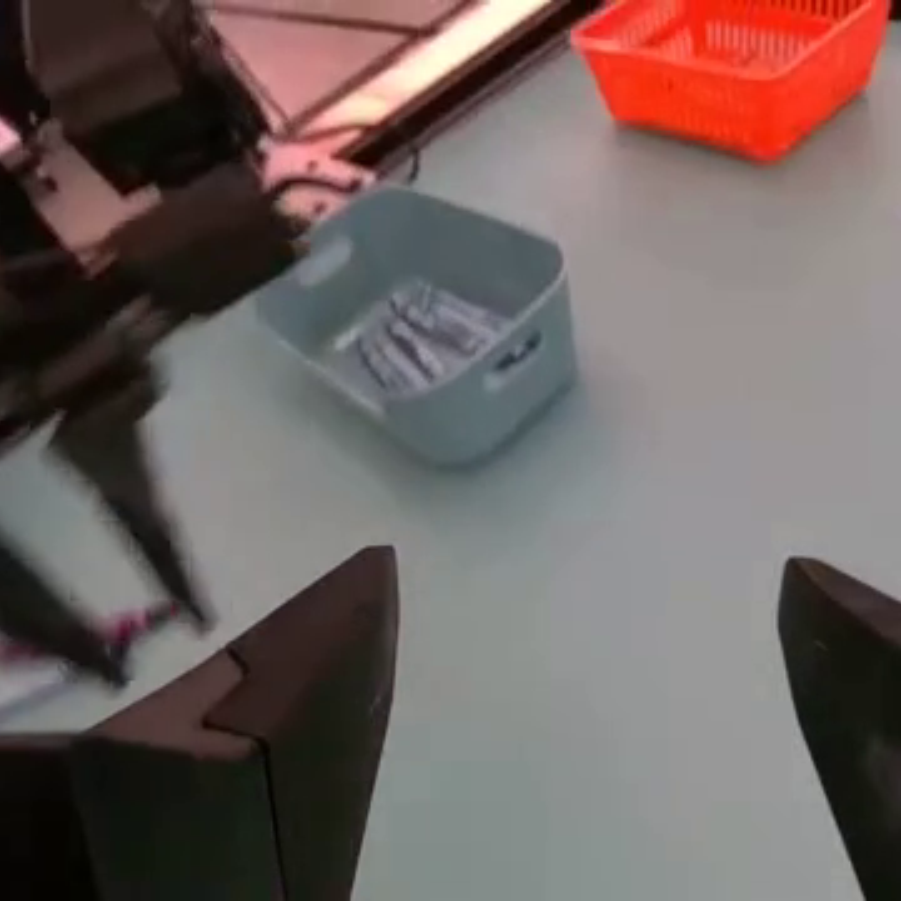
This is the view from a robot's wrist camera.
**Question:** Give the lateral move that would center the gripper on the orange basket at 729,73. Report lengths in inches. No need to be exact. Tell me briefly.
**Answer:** Around 4 inches right.

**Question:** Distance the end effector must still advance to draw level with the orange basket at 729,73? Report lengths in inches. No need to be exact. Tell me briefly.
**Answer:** About 14 inches, forward only.

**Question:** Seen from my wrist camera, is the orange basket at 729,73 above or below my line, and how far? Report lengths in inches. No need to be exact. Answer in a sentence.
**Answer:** You need 4 inches up.

